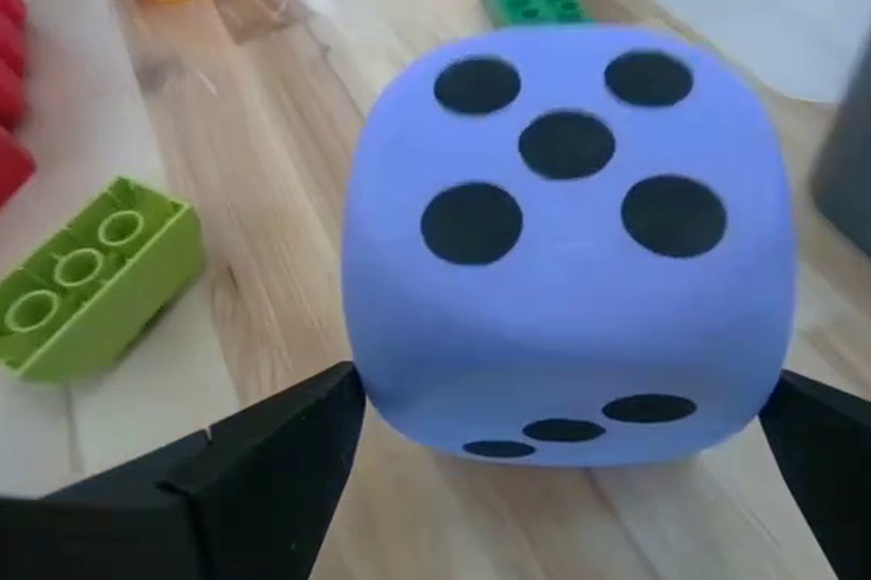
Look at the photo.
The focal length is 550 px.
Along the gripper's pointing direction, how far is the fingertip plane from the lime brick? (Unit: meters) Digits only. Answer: 0.049
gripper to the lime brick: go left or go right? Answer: left
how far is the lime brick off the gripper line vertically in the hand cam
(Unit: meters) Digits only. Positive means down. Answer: -0.004
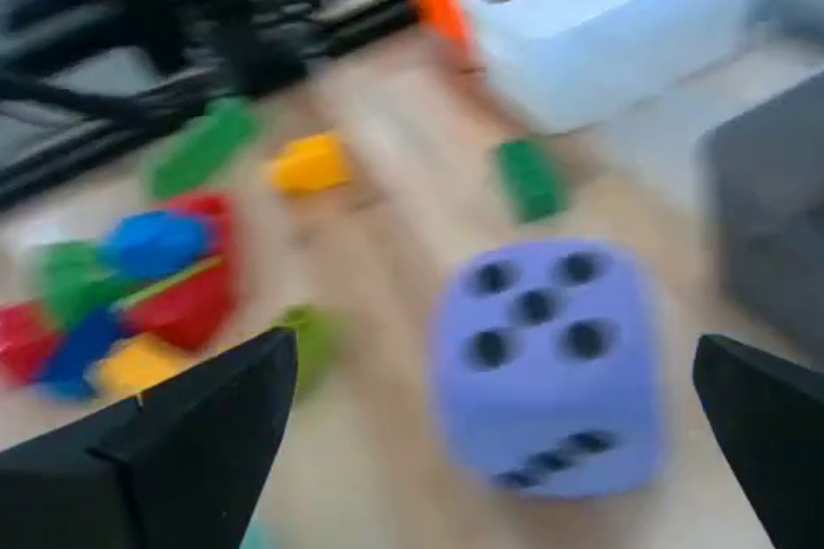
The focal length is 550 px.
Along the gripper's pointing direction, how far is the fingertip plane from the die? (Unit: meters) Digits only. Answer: 0.065
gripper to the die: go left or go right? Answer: right
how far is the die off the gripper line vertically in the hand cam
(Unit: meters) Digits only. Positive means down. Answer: 0.042
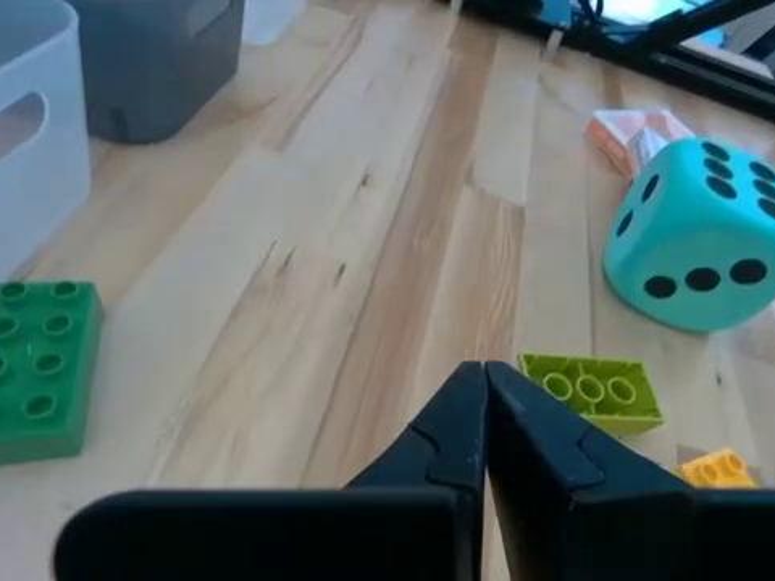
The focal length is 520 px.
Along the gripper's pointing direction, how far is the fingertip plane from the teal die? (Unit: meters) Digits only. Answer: 0.156
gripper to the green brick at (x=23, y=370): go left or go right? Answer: left
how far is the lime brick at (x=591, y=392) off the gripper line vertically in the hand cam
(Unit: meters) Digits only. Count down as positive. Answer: 0.067
